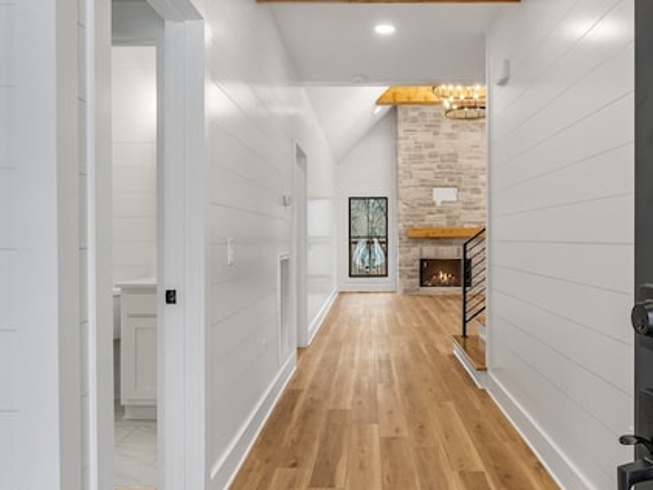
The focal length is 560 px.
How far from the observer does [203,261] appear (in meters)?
2.30

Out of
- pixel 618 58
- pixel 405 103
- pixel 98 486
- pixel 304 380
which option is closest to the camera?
pixel 98 486

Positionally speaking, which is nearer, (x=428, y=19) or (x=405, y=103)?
(x=428, y=19)

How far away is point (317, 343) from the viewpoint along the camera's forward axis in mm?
6223

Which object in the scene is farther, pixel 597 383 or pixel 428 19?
pixel 428 19

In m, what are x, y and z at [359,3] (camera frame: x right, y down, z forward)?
(0.22, -1.57, 3.61)

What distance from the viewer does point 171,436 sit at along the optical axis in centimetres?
228

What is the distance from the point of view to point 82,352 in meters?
1.33

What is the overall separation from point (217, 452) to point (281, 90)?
2.90 metres

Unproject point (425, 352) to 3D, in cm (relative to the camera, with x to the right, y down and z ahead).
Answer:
(102, 110, 564)

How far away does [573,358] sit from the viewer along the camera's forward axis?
7.87 ft

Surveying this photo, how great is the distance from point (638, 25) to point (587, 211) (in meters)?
1.70

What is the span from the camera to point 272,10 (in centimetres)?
381

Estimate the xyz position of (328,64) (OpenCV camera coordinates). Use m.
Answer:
(0.02, -1.63, 5.03)

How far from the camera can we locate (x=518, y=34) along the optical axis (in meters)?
3.33

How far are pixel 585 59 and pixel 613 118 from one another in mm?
427

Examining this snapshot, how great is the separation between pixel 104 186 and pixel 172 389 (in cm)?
112

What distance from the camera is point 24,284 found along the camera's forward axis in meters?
1.19

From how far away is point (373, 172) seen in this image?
478 inches

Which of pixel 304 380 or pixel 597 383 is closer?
pixel 597 383

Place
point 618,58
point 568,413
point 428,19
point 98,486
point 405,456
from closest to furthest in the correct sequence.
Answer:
point 98,486, point 618,58, point 568,413, point 405,456, point 428,19

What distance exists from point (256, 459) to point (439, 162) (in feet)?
30.6

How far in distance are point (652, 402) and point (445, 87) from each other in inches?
293
